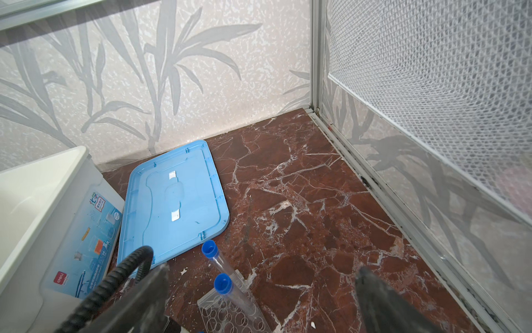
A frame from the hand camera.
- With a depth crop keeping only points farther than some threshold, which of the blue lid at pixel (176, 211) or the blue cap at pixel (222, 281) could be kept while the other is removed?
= the blue lid
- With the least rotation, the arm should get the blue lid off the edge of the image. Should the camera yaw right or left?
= right
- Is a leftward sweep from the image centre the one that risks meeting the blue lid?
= yes
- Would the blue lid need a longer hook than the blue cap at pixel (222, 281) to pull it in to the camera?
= yes
